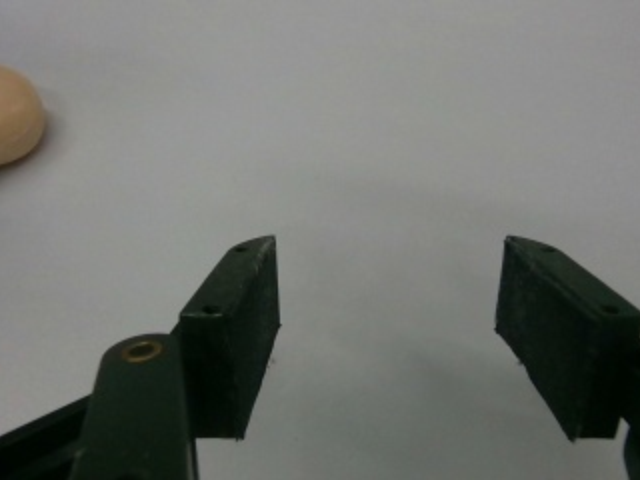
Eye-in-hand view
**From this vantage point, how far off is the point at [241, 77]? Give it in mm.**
207

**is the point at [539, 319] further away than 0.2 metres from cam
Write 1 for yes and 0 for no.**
0

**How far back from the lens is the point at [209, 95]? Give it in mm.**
200

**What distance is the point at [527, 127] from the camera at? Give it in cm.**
18.1

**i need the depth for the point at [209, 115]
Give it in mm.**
191

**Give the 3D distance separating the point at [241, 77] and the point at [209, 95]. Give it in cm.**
1.9

